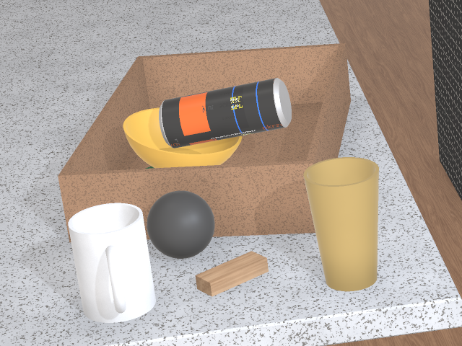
### what is distance of pixel <245, 96> to the camera
No need to be exact.
Approximately 1.5m

### Along the viewing direction, how far away is the can at <225, 113>? No need to be exact.
Approximately 1.5m

### Let me check the distance from the ball at <180, 224> to pixel <247, 153>. No need to be exact.
Approximately 0.3m

### What's the 3D distance the cup at <346, 220> to the can at <225, 113>? No need to be exact.
Approximately 0.3m

### What distance separates the mug at <112, 262> from the camera? No need to be exact.
Approximately 1.3m

